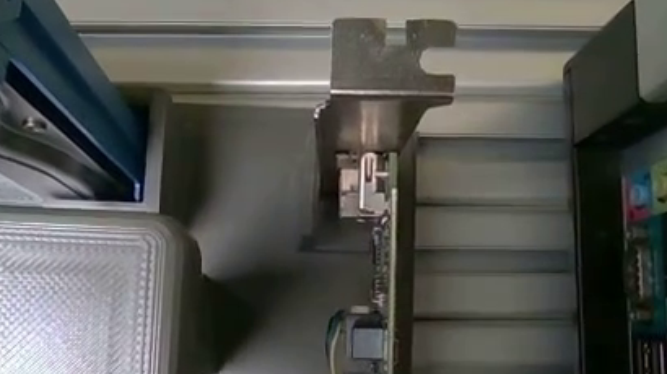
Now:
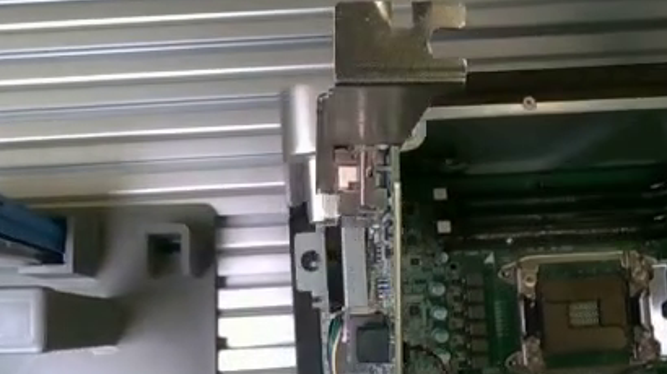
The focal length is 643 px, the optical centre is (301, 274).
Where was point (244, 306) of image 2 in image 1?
[463, 312]
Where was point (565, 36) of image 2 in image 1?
out of view
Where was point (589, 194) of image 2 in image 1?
out of view
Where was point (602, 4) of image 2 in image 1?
out of view
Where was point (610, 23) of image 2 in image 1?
out of view
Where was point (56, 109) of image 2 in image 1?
out of view
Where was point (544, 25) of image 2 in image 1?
out of view
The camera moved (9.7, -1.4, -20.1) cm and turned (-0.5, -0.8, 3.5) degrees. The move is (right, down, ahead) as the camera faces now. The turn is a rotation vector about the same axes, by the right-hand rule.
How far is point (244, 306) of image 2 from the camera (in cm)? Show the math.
Match in image 1: (463, 312)
Lens distortion: small
With the camera's turn undone = (463, 312) rotated by (0.5, 0.8, -3.5) degrees = (474, 296)
Disparity in x = 474 - 244 = 230 px
Pixels from centre = 474 - 301 = 173 px
Depth = (focal length * move right - pixels from centre * move ahead) / disparity = (643 * 9.7 - 173 * (-20.1)) / 230 = (6237.1 - (-3477.3)) / 230 = 9714.4 / 230 = 42.2 cm
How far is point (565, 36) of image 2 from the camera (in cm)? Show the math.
Match in image 1: out of view, so can't triangulate
Estimated depth ≈ 43.6 cm
